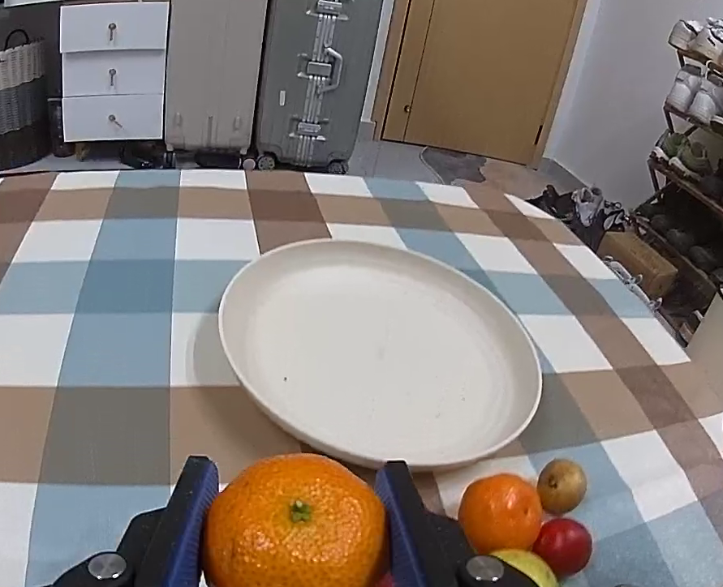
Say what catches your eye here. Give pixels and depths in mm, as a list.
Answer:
- cream plate [504,354]: 373 mm
- large mandarin [294,552]: 83 mm
- desk [114,288]: 357 mm
- small brown fruit [562,486]: 261 mm

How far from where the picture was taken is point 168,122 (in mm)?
1720

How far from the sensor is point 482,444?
0.981 ft

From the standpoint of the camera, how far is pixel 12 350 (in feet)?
0.91

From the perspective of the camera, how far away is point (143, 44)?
59.92 inches

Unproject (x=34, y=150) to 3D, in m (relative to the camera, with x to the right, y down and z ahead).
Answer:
(-1.353, -0.651, 1.730)

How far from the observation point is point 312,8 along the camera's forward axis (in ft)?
5.10

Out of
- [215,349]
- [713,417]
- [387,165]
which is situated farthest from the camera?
[387,165]

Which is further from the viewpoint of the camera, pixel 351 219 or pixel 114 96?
pixel 114 96

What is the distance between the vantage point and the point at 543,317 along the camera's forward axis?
1.496 feet

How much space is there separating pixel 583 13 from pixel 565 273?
301.5 centimetres

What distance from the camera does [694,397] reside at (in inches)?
16.30

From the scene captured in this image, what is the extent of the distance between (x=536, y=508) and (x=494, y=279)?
0.950 feet

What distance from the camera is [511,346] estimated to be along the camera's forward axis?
0.37 m

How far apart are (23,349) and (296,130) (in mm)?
1663

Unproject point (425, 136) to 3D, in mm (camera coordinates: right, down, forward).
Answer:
(408, -966, 2962)

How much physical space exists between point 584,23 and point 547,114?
2.323ft

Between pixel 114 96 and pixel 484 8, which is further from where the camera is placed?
pixel 484 8
